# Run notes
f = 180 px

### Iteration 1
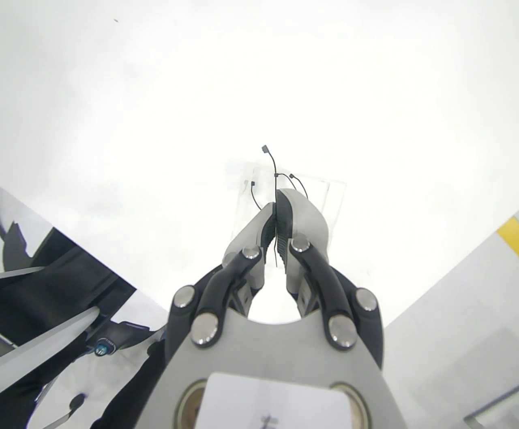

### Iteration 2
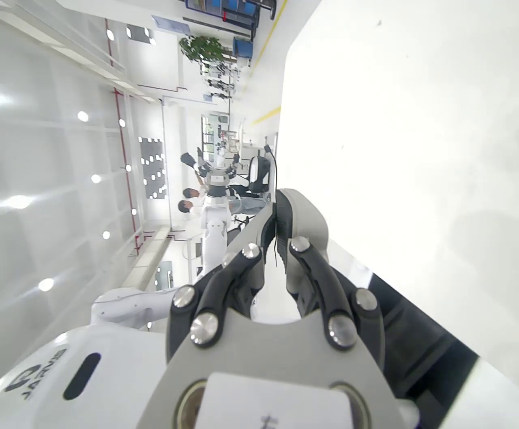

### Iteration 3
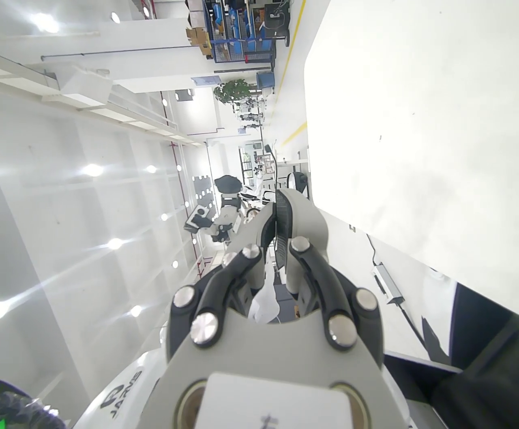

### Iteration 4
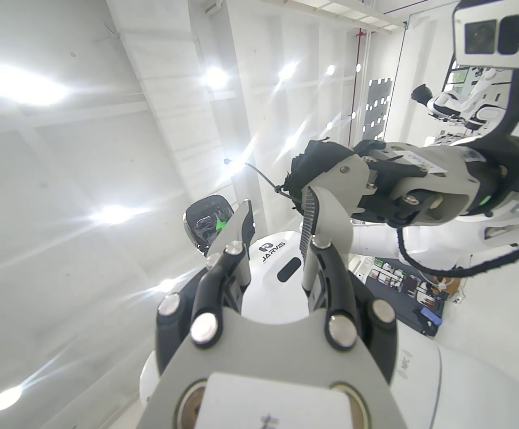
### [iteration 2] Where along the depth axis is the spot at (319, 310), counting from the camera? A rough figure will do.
66 mm, roughly.

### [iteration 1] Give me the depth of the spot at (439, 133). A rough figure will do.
Its depth is about 189 mm.

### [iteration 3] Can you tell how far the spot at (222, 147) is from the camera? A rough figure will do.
It's about 6959 mm away.

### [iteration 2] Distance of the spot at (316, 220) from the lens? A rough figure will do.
103 mm.

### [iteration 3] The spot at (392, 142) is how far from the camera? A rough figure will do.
The spot at (392, 142) sits about 320 mm away.

